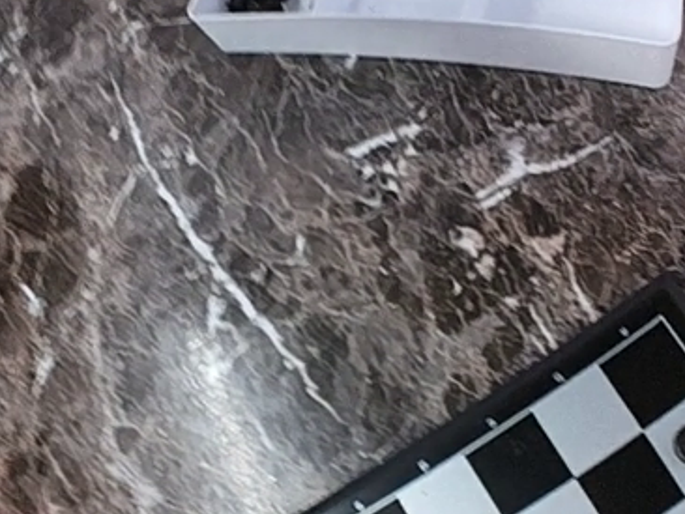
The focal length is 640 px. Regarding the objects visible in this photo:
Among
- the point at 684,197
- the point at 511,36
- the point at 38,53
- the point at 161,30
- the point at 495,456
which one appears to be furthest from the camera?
the point at 38,53

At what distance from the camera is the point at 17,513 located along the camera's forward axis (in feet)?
1.071

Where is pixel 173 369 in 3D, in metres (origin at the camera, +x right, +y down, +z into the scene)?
(-0.087, 0.056, 0.317)

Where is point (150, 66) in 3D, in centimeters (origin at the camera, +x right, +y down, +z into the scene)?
(-12.7, -12.6, 40.0)

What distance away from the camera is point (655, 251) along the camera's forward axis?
25.3cm

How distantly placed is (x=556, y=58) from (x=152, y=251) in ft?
0.766

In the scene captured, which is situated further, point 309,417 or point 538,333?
point 309,417

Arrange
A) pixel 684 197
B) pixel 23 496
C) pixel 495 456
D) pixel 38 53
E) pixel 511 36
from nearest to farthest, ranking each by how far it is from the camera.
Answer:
1. pixel 495 456
2. pixel 684 197
3. pixel 511 36
4. pixel 23 496
5. pixel 38 53

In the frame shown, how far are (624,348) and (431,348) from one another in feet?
0.274

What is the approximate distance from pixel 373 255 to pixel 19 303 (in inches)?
9.29

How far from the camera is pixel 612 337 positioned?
23.3 centimetres

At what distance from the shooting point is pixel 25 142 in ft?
1.396

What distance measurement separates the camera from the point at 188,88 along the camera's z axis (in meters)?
0.379

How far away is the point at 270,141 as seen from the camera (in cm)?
34.2

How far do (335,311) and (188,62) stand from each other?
0.653ft

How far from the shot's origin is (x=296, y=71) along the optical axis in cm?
35.3

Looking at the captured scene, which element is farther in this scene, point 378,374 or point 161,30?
point 161,30

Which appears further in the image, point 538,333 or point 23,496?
point 23,496

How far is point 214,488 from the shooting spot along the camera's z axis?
0.289 m

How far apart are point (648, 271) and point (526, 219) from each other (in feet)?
0.194

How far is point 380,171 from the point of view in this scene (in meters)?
0.312

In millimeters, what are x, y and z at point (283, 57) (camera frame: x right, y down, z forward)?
(-35, -116, 360)

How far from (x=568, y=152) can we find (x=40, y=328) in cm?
31.3
